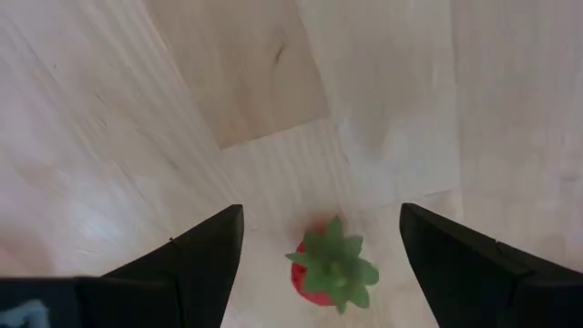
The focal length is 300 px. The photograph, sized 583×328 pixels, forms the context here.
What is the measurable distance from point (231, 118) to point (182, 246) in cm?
6.1

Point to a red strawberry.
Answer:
(330, 267)

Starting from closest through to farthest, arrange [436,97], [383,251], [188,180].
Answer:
[436,97], [188,180], [383,251]

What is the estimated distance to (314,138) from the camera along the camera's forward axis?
0.123m

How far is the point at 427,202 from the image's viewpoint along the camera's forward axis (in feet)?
0.463

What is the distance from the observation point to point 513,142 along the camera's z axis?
0.405 ft

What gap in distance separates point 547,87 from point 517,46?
0.023 meters

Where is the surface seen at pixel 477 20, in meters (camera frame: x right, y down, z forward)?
(0.063, -0.049, 0.099)

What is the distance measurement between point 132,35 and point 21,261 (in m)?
0.154

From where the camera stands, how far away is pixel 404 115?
0.117 metres

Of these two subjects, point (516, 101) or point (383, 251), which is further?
point (383, 251)

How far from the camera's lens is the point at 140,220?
0.487ft

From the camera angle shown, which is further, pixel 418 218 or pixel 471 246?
pixel 418 218

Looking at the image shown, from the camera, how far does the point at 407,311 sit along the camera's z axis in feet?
0.620

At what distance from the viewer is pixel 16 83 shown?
0.365 ft

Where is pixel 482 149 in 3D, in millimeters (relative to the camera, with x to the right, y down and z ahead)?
(81, -7, 125)

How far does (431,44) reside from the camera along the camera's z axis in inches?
4.06

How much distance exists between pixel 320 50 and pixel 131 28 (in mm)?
66
